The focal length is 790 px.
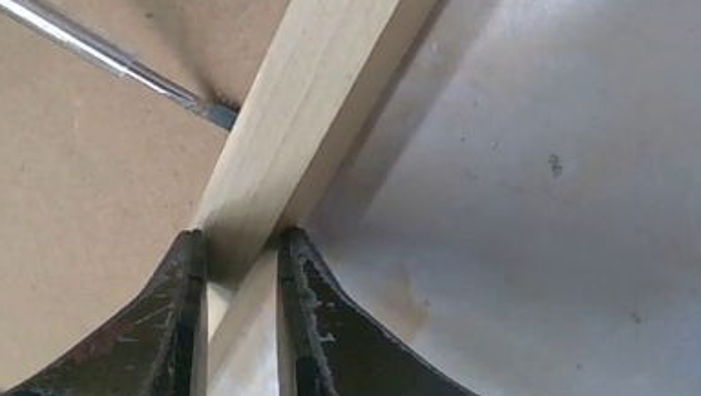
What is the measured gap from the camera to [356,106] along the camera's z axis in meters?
0.126

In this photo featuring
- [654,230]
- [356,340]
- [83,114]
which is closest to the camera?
[356,340]

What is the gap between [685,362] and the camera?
0.123m

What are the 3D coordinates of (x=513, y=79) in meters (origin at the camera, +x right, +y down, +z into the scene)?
(0.024, -0.018, 0.119)

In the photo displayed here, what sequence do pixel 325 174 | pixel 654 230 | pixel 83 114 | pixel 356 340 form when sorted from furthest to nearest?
pixel 83 114 > pixel 325 174 > pixel 654 230 > pixel 356 340

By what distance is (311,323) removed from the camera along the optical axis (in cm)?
9.7

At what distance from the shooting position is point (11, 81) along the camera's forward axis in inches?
6.96

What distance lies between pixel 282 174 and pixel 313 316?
3.8cm

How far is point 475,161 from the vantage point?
0.128 meters

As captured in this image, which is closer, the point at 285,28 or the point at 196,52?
the point at 285,28

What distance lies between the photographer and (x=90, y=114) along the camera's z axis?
0.166 m

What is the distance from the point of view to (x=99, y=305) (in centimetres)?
19.2

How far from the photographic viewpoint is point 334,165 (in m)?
0.139

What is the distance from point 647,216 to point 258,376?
3.76 inches

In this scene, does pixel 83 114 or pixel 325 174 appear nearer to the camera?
pixel 325 174

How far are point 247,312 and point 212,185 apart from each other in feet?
0.119

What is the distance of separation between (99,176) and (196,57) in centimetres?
4.7

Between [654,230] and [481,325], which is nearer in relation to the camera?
[654,230]

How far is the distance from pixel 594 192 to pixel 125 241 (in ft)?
0.343

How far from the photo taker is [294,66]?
0.396 feet

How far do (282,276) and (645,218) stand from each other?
2.10 inches

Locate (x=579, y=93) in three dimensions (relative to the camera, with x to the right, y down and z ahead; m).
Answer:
(0.032, -0.015, 0.115)

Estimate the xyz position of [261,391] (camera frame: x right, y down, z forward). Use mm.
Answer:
(-20, 43, 180)
